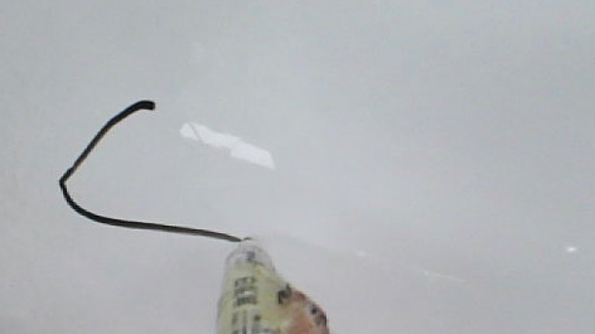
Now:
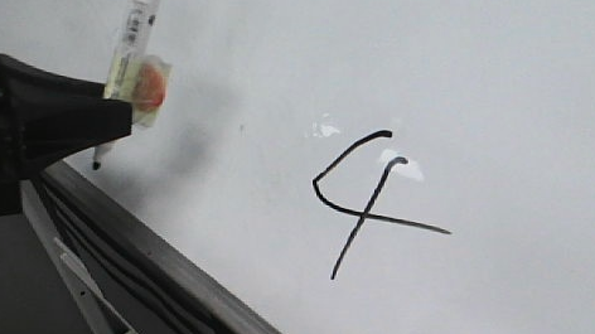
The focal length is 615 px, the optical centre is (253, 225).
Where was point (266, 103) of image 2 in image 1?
out of view
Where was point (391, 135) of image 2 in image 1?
[153, 106]
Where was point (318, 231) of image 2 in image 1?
[71, 252]
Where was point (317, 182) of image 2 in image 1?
[64, 182]
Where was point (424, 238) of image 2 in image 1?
[208, 251]
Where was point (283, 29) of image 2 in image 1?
out of view
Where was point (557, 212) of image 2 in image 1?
[376, 198]
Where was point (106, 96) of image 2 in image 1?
moved
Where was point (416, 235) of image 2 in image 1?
[198, 246]
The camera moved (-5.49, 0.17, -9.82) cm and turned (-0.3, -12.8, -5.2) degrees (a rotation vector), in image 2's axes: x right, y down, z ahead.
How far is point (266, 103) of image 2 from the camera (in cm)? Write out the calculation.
Match in image 1: out of view, so can't triangulate
Depth ≈ 39.3 cm
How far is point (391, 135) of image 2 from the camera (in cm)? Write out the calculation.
Match in image 1: (153, 106)
Lens distortion: small
Without the rotation = (153, 106) rotated by (0.3, 12.8, 5.2) degrees = (302, 101)
Disparity in x = 302 − 391 = -89 px
Pixels from centre = 302 − 253 = 49 px
Depth = (focal length × move right − pixels from centre × move ahead) / disparity = (615 × (-5.49) − 49 × (-9.82)) / (-89) = (-3376.35 − (-481.18)) / (-89) = -2895.17 / (-89) = 32.5 cm
